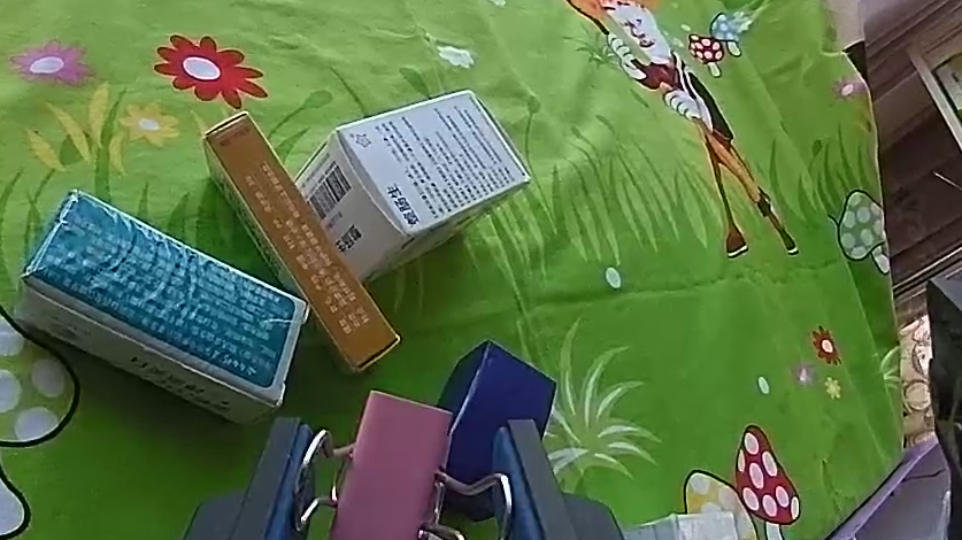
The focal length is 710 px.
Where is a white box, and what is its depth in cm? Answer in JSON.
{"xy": [389, 186], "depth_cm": 20.3}
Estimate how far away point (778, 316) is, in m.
0.381
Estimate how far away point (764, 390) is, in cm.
33.7
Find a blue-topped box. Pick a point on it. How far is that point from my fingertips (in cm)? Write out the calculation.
Where the fingertips would meet: at (397, 438), depth: about 13.1 cm
Blue-topped box: at (108, 284), depth: about 15.8 cm
Ahead = object depth - fingertip depth = 15.8 - 13.1 = 2.7 cm
Right of the fingertips: about -6.8 cm
Down from the fingertips: about -2.7 cm
Straight-line distance = sqrt(ahead^2 + right^2 + down^2) = sqrt(2.7^2 + (-6.8)^2 + (-2.7)^2) = 7.8 cm
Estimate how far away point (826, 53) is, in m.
0.471
